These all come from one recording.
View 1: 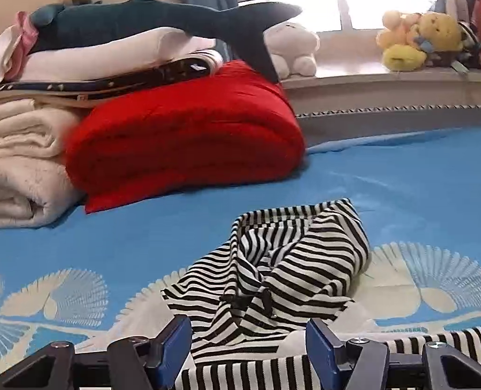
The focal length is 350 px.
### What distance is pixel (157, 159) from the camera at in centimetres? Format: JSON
{"value_cm": 80}

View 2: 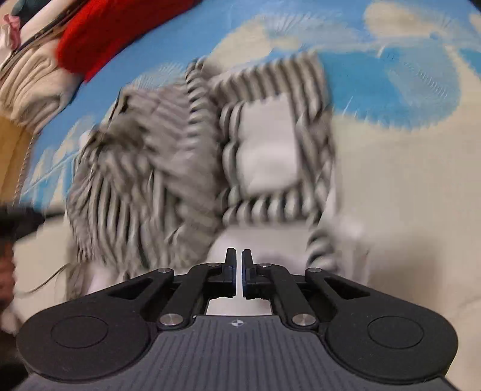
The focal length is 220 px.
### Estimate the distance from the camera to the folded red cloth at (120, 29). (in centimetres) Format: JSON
{"value_cm": 50}

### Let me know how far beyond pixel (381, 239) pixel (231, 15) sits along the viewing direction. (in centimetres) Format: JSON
{"value_cm": 21}

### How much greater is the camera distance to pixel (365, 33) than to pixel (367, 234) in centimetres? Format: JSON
{"value_cm": 5}

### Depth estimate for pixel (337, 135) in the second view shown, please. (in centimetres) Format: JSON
{"value_cm": 23}

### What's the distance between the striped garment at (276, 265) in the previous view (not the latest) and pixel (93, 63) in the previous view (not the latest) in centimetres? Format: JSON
{"value_cm": 72}

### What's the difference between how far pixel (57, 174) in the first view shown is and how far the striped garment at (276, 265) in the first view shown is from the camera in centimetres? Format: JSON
{"value_cm": 41}

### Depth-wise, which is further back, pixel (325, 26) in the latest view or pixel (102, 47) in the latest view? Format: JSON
{"value": "pixel (102, 47) in the latest view"}

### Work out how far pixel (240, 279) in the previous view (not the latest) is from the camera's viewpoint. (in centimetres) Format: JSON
{"value_cm": 44}

